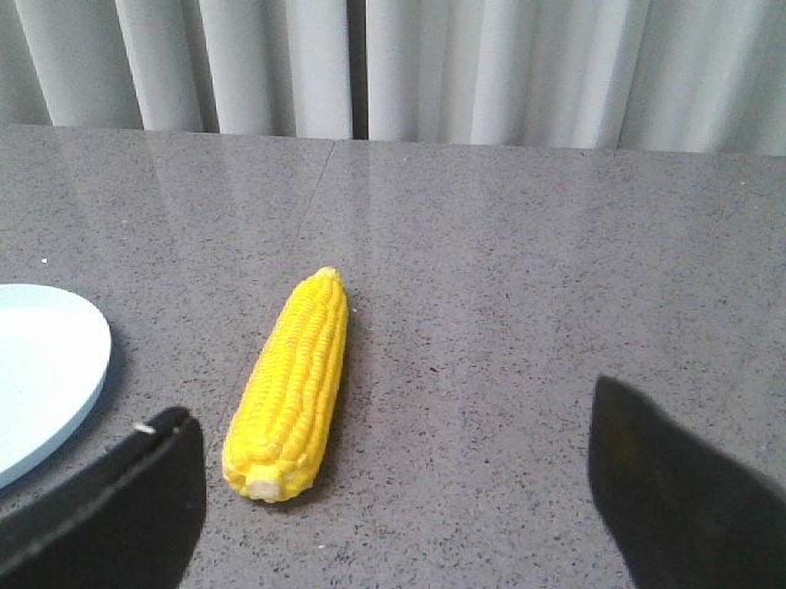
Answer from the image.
Q: how far are the fingertips from the plate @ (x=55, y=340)? Answer in a sentence.
The gap from the gripper tips to the plate is around 36.3 cm.
What left-right shift would put the TCP in line with the corn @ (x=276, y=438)? Answer in a sentence.
The left/right gap between the gripper fingers and the corn measures 5.8 cm left.
Ignoring left-right and up-down, how far ahead of the fingers along the gripper's axis is the corn? Answer in a sentence.
The corn lies ahead of the gripper tips, along the gripper axis, by 14.6 cm.
